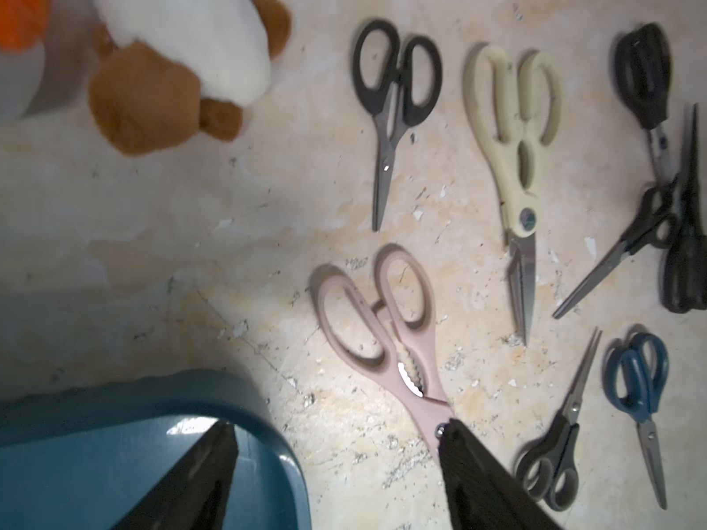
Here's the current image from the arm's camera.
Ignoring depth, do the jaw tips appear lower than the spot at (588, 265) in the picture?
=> Yes.
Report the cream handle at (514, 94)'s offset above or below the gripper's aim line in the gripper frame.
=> Up 96 mm.
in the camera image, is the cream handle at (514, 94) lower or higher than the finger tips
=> Higher.
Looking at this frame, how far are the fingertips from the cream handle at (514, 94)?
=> 241 mm.
